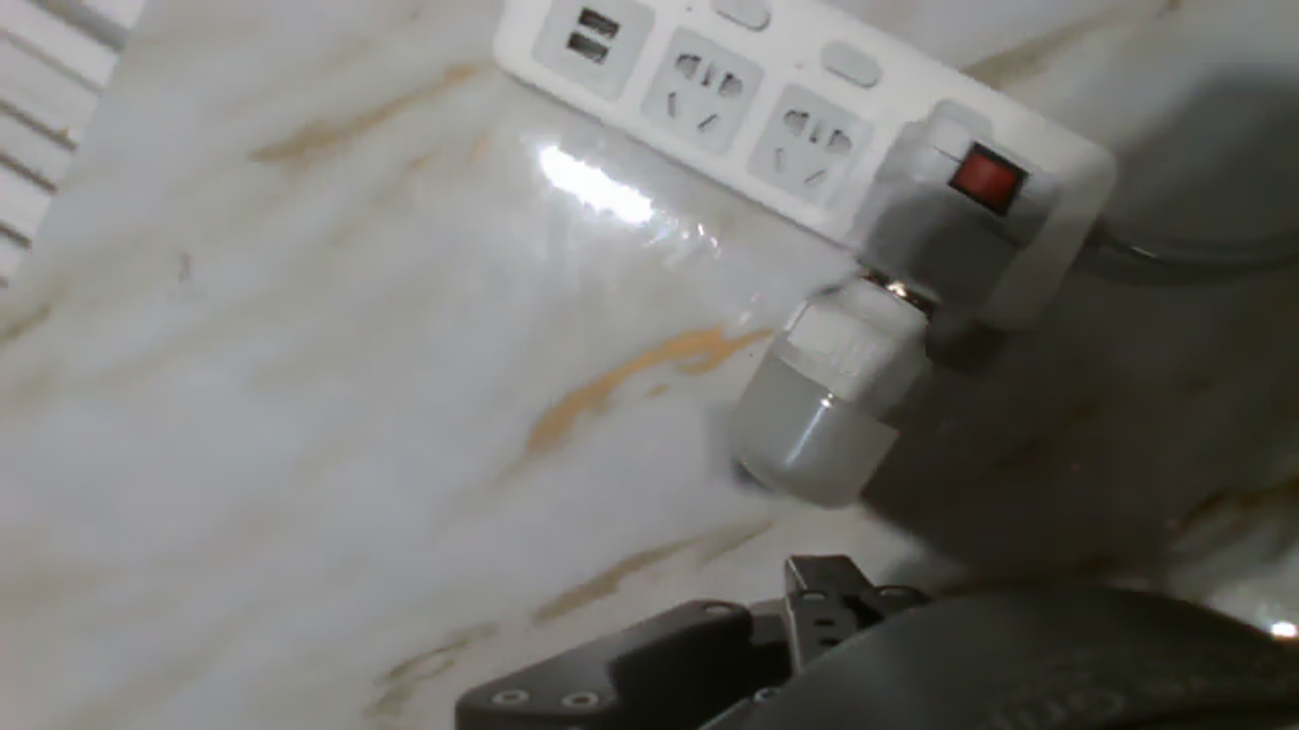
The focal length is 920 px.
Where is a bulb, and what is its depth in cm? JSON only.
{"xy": [845, 363], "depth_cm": 27.0}
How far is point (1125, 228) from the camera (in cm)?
34.9
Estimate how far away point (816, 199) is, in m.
0.323
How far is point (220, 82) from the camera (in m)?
0.360
